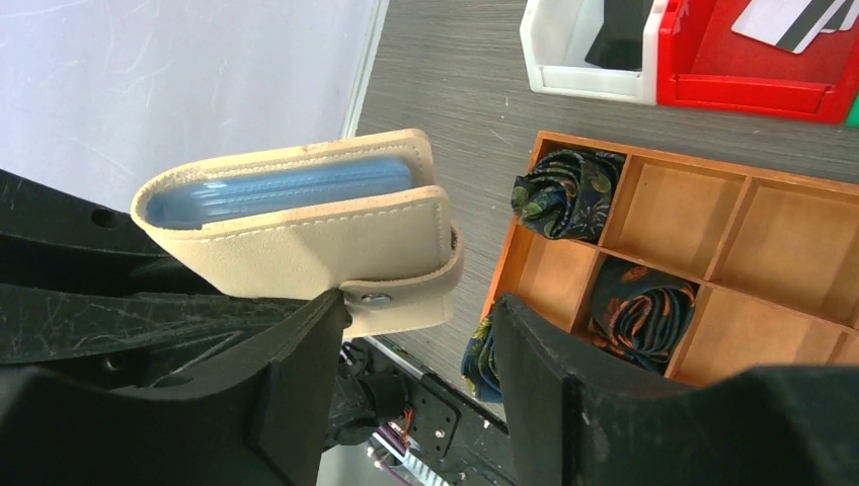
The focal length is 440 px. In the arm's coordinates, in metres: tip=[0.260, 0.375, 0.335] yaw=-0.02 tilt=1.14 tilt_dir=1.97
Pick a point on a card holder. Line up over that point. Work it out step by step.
Card holder: pixel (371, 245)
Going straight down, the gripper lands at: (415, 301)
Error right in the picture ≈ 0.011 m (as if seen from straight overhead; perspective puts the point's pixel left of the landing spot)
Error up in the picture ≈ 0.015 m
Picture right, in the arm's axes = (cos(yaw), sin(yaw)) = (cos(-0.02), sin(-0.02)) = (1.000, -0.020)
Picture up, in the arm's axes = (-sin(yaw), cos(yaw)) = (0.020, 1.000)
Move = error right × picture right + error up × picture up = 0.011 × (1.000, -0.020) + 0.015 × (0.020, 1.000) = (0.011, 0.015) m
New position = tip + move = (0.260, 0.375) + (0.011, 0.015) = (0.271, 0.390) m
Length of the move = √(0.011² + 0.015²) = 0.019 m
Lined up already (within 0.02 m)? 0.019 < 0.02, so yes
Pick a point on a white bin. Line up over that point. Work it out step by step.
White bin: pixel (562, 22)
Going straight down, the gripper lands at: (415, 301)
Error right in the picture ≈ -0.058 m (as if seen from straight overhead; perspective puts the point's pixel right of the landing spot)
Error up in the picture ≈ 0.266 m
Picture right, in the arm's axes = (cos(yaw), sin(yaw)) = (cos(-0.02), sin(-0.02)) = (1.000, -0.020)
Picture up, in the arm's axes = (-sin(yaw), cos(yaw)) = (0.020, 1.000)
Move = error right × picture right + error up × picture up = -0.058 × (1.000, -0.020) + 0.266 × (0.020, 1.000) = (-0.053, 0.267) m
New position = tip + move = (0.260, 0.375) + (-0.053, 0.267) = (0.207, 0.642) m
Length of the move = √((-0.053)² + 0.267²) = 0.272 m
Lined up already (within 0.02 m)? 0.272 ≥ 0.02, so no
